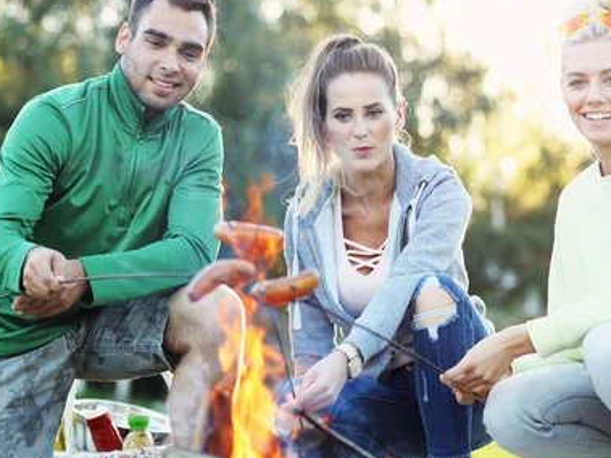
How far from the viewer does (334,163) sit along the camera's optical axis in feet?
12.2

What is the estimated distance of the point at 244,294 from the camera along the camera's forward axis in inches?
129

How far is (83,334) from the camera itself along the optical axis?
3.48 m

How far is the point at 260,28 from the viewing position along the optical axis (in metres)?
15.5

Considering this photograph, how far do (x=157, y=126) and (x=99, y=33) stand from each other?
12.0m

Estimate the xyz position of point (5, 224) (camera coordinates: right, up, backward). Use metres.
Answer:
(-0.78, 0.01, -3.26)

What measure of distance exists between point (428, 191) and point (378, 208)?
0.18 m

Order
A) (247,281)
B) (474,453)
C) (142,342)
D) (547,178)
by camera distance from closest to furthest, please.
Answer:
(247,281)
(142,342)
(474,453)
(547,178)

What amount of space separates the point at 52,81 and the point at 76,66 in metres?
0.60

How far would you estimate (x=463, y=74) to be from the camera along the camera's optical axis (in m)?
19.5

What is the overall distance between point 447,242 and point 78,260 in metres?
1.02

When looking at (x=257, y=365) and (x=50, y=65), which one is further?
(x=50, y=65)

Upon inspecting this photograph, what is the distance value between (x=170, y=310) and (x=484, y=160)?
17.7 metres

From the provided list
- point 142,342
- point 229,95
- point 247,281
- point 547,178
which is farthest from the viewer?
point 547,178

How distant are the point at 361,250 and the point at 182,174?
1.87 ft

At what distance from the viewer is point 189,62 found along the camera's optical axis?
347cm

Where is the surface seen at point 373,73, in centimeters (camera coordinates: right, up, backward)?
(19, 45, -357)

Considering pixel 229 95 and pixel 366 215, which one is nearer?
pixel 366 215

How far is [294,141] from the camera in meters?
3.93

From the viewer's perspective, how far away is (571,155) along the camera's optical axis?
70.3 feet

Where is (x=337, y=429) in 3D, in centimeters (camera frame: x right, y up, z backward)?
(9, -58, -359)

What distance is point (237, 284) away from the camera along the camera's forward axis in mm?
2830

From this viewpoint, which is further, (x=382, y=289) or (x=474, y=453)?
(x=474, y=453)
